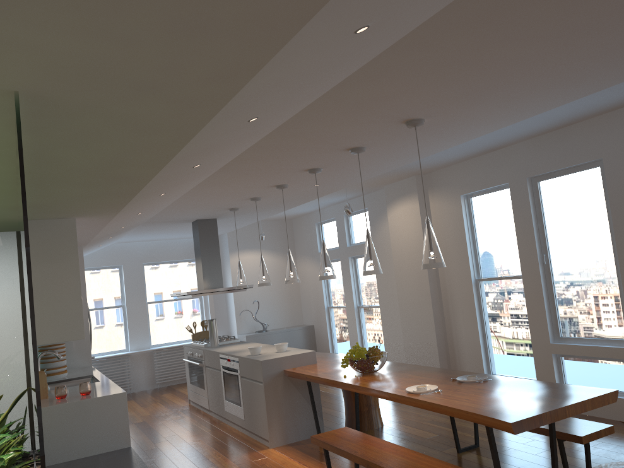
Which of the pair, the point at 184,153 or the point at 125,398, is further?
the point at 125,398

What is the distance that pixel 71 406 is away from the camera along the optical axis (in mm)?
4395

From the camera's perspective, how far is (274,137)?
12.3 ft

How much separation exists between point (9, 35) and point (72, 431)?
3738 millimetres

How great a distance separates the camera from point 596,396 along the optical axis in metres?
3.21

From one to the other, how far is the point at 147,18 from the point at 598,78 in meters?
2.78

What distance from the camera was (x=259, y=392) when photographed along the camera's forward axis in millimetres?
5476

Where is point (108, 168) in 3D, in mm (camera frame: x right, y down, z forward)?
(-1090, -353, 2996)

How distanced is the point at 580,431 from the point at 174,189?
3464 millimetres

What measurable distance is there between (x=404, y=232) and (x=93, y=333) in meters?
5.50

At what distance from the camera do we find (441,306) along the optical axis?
22.9 feet

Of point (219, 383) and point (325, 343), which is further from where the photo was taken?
point (325, 343)

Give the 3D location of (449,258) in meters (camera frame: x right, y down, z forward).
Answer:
(1.67, 0.30, 6.79)

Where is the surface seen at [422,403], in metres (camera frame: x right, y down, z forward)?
(0.71, 1.09, 3.60)

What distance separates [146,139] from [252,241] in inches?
301

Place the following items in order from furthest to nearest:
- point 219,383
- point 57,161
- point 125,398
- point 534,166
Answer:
point 219,383 > point 534,166 > point 125,398 > point 57,161

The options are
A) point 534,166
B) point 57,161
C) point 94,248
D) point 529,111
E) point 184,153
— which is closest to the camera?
point 57,161

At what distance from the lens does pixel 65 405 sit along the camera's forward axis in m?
4.38

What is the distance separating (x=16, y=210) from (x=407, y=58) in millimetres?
2925

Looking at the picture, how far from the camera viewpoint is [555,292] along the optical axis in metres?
5.56

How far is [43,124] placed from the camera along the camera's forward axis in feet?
7.12

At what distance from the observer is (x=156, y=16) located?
1428mm

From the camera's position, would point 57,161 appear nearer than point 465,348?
Yes
